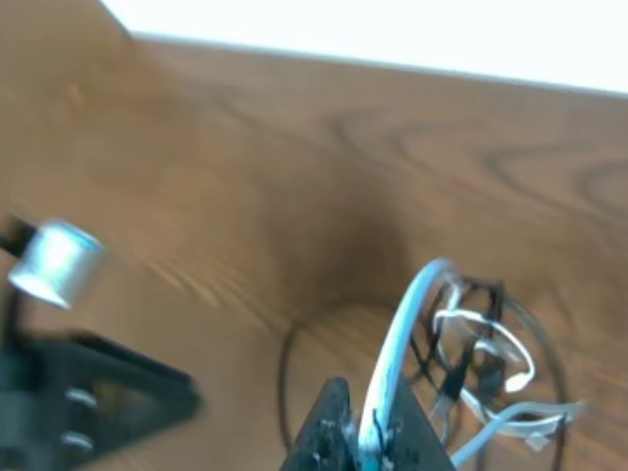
1. How far are the spot at pixel x=56, y=364 and the spot at pixel x=80, y=320 from each other, in cm? Leave out the unit.
43.5
2. How far are the spot at pixel x=521, y=277 and the spot at pixel x=40, y=292 from each other, in cm? Leave out the unit.
37.2
3. How far are the spot at pixel x=202, y=339 and the spot at pixel x=108, y=223 from each other, in cm? Leave out the unit.
25.3
4. Can you see whether the spot at pixel x=80, y=320 or the spot at pixel x=56, y=364 is farther from the camera?
spot at pixel x=80, y=320
5. how far away is the spot at pixel x=40, y=292 from the camera in this shot
I need it in cm. Leave out the unit.
30.7
6. Depth estimate for the spot at pixel x=430, y=136, please. I need it in cm. Leave out the unit.
59.9
7. Depth check: is the spot at pixel x=108, y=223 in front of the spot at pixel x=202, y=339 from the camera's point of view? (yes/no)
no
8. How much distance separates the camera from the spot at pixel x=521, y=277, in cm? Leave out the unit.
48.6
